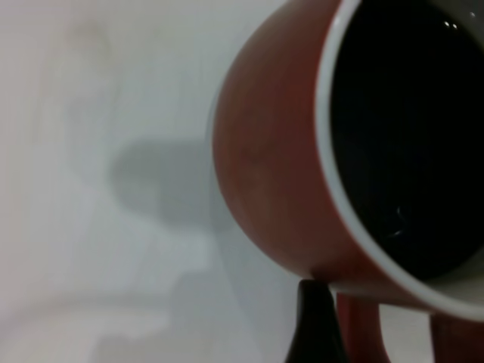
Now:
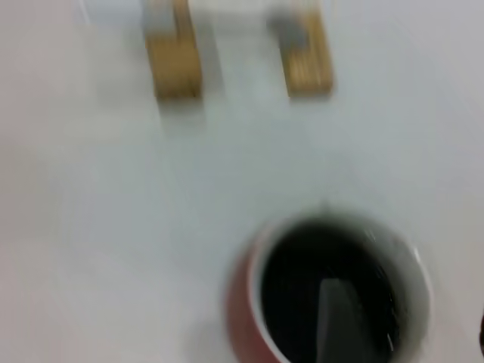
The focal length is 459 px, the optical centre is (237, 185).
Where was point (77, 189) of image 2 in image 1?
out of view
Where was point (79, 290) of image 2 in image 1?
out of view
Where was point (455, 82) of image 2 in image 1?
out of view
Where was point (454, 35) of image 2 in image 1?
out of view
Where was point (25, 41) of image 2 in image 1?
out of view
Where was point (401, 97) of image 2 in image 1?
out of view
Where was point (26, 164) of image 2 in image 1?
out of view
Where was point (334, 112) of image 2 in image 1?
out of view
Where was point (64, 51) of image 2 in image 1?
out of view
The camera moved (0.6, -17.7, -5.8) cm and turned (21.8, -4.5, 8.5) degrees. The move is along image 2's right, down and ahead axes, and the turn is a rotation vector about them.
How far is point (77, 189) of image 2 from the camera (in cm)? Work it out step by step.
Match in image 1: out of view, so can't triangulate
Depth by eye ≈ 30.5 cm
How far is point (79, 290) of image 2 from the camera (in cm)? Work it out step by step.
Match in image 1: out of view, so can't triangulate
Depth by eye ≈ 28.7 cm
